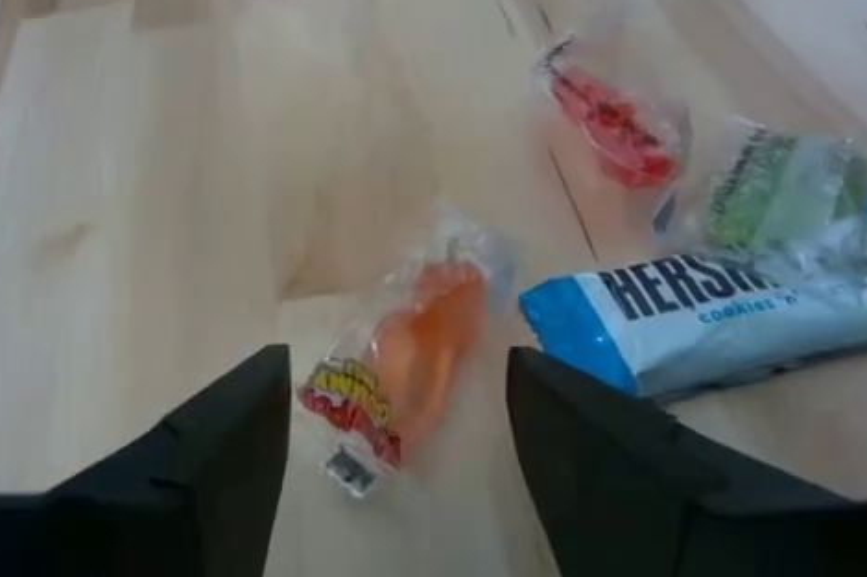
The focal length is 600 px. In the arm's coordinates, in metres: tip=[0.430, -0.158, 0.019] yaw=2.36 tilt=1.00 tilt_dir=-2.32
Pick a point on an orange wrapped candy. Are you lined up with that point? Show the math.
Orange wrapped candy: pixel (395, 358)
Where the gripper would land if lowered vertically: (401, 394)
Offset right in the image ≈ -0.001 m
Offset up in the image ≈ 0.007 m
Image right, in the arm's axes = (cos(yaw), sin(yaw)) = (cos(2.36), sin(2.36)) = (-0.710, 0.704)
Image up, in the arm's axes = (-sin(yaw), cos(yaw)) = (-0.704, -0.710)
Move = offset right * image right + offset up * image up = -0.001 * (-0.710, 0.704) + 0.007 * (-0.704, -0.710) = (-0.004, -0.006) m
New position = tip + move = (0.430, -0.158) + (-0.004, -0.006) = (0.426, -0.164) m
Length of the move = sqrt((-0.004)^2 + (-0.006)^2) = 0.007 m
Lined up (within 0.02 m)? 0.007 < 0.02, so yes
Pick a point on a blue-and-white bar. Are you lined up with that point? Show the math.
Blue-and-white bar: pixel (727, 299)
Where the gripper would land if lowered vertically: (401, 394)
Offset right in the image ≈ 0.068 m
Offset up in the image ≈ 0.018 m
Image right, in the arm's axes = (cos(yaw), sin(yaw)) = (cos(2.36), sin(2.36)) = (-0.710, 0.704)
Image up, in the arm's axes = (-sin(yaw), cos(yaw)) = (-0.704, -0.710)
Move = offset right * image right + offset up * image up = 0.068 * (-0.710, 0.704) + 0.018 * (-0.704, -0.710) = (-0.061, 0.035) m
New position = tip + move = (0.430, -0.158) + (-0.061, 0.035) = (0.369, -0.123) m
Length of the move = sqrt((-0.061)^2 + 0.035^2) = 0.070 m
Lined up (within 0.02 m)? 0.070 >= 0.02, so no
